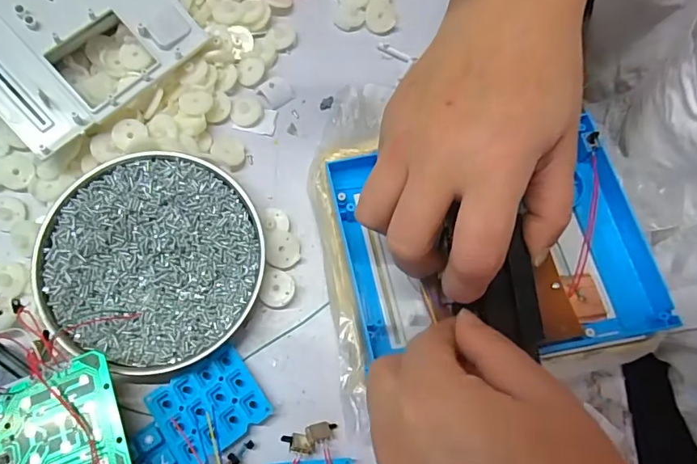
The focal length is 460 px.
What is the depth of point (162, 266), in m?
0.278
